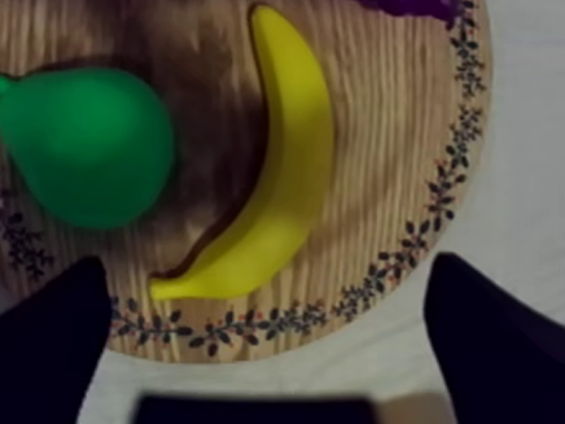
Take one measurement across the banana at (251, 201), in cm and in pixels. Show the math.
Actual span ≈ 12.3 cm
Endpoints: (216, 298), (310, 46)
Span in pixels = √((310 − 216)² + (298 − 46)²) = 269 px
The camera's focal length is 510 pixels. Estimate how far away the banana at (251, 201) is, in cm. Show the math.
Distance from the camera = focal length × actual span ÷ span in pixels = 510 × 12.3 ÷ 269 = 23.3 cm
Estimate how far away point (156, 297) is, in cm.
23.4
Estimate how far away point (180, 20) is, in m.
0.22
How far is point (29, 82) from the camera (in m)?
0.17
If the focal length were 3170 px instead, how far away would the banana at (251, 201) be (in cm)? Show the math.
Distance from the camera = focal length × actual span ÷ span in pixels = 3170 × 12.3 ÷ 269 = 144.9 cm
